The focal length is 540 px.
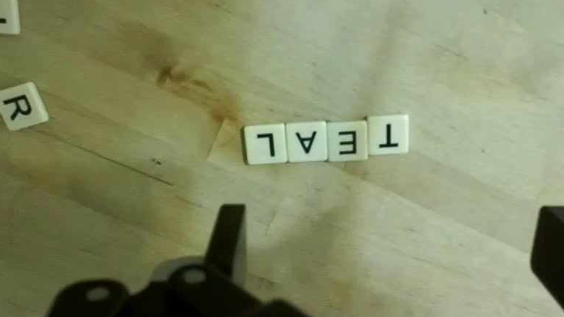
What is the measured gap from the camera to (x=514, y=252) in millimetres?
270

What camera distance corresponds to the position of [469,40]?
23.7cm

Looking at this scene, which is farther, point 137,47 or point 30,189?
point 30,189

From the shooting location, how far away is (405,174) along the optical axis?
0.26 meters

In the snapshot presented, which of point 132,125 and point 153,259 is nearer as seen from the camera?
point 132,125

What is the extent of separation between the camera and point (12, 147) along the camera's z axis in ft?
0.83

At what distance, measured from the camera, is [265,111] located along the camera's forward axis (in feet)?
0.81

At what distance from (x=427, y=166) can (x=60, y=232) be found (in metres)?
0.18

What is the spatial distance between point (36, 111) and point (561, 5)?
0.24 meters

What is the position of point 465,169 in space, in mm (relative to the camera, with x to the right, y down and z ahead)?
(88, 5, 256)

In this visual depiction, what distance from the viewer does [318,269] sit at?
10.76 inches

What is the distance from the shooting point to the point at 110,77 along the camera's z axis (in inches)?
9.57

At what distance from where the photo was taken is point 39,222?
0.27 meters

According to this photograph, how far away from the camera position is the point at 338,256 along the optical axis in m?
0.27

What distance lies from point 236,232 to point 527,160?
17.5 centimetres

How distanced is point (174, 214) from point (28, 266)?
0.08 m

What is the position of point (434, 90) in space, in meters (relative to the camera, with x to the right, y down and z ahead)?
(0.069, -0.031, 0.244)

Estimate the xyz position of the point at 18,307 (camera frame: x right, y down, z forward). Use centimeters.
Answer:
(-13.8, 7.8, 28.2)

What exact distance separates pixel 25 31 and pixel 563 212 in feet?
0.73

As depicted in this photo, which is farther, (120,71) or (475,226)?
(475,226)

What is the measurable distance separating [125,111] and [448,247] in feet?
0.56
